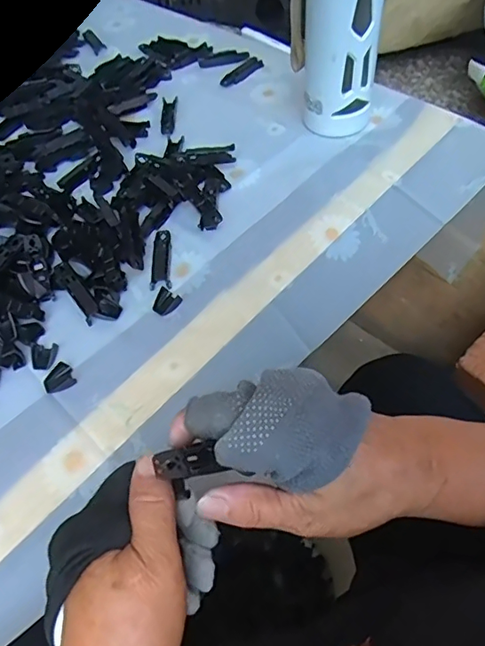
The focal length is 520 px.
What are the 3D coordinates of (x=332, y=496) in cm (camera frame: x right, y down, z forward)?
(4.4, 8.4, 25.1)

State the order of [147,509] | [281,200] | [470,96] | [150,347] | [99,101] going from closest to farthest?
[147,509] → [150,347] → [281,200] → [99,101] → [470,96]

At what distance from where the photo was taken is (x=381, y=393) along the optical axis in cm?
51.6

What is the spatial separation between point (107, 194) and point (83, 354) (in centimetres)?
17.8

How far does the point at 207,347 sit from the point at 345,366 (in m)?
0.59

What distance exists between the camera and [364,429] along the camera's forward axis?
26.8 centimetres

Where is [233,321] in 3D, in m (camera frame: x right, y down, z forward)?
(-0.008, -0.001, 0.426)

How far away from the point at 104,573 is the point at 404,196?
41.6 cm

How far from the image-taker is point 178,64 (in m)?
0.66

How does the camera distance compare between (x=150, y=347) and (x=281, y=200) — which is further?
(x=281, y=200)

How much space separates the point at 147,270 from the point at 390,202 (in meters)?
0.24

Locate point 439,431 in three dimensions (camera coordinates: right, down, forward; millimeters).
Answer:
(106, 59, 278)

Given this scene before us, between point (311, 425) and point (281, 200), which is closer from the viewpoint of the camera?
point (311, 425)

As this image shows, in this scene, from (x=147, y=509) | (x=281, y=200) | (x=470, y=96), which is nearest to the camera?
(x=147, y=509)

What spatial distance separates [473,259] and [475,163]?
0.24 meters

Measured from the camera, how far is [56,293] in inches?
17.88

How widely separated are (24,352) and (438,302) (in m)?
0.65

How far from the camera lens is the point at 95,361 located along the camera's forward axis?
16.19 inches

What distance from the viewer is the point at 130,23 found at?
2.406 ft

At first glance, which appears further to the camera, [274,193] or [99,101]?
[99,101]

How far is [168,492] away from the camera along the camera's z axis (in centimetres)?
25.3

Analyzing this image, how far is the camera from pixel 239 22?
89.0cm

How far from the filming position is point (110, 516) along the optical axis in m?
0.24
